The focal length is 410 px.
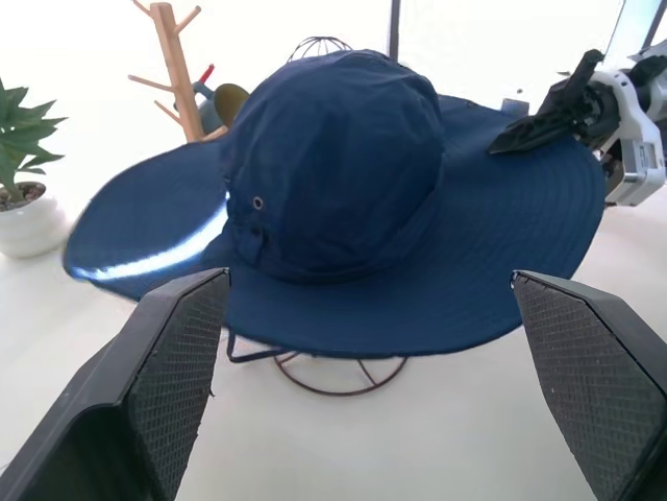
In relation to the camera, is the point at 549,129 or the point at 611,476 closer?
the point at 611,476

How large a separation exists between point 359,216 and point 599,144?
228 millimetres

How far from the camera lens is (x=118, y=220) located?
24.1cm

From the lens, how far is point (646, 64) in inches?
12.39

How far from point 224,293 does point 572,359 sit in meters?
0.076

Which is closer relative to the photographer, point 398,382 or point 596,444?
point 596,444

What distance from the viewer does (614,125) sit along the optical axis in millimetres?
310

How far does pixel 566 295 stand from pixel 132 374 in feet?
0.271

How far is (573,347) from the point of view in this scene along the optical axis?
80 mm

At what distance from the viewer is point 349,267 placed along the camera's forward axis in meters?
0.234

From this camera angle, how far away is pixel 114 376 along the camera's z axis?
6.0 cm

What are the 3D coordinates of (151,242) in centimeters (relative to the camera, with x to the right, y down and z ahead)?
(-10.6, -0.6, 23.6)

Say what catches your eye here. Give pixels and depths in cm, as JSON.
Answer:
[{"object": "wooden peg tree", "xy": [172, 56], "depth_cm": 51.3}]

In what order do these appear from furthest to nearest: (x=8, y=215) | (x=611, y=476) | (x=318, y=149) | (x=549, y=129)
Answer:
1. (x=8, y=215)
2. (x=549, y=129)
3. (x=318, y=149)
4. (x=611, y=476)

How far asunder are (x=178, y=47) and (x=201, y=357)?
543 mm

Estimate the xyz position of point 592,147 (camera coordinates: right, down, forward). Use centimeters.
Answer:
(20.4, -8.4, 32.2)

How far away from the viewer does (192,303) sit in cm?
8.0

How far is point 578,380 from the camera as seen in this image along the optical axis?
0.255ft
